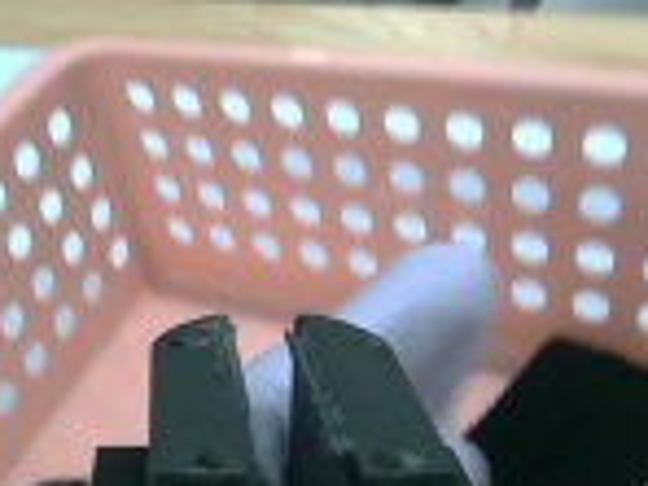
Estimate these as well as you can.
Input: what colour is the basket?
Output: It's a salmon pink.
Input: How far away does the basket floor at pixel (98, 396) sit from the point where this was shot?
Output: 26.9 cm
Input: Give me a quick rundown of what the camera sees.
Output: The gripper's two dark fingers are reaching into a pink plastic basket with rows of holes in its walls. A blurry, pale lavender object with a rounded end is at the fingers, and something black is on the right. A strip of light wood-coloured surface shows beyond the basket's rim.
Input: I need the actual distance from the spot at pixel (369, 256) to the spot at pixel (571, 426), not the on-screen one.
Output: 6.9 cm
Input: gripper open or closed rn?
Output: Slightly open, with a narrow gap
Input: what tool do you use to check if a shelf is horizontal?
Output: A spirit level
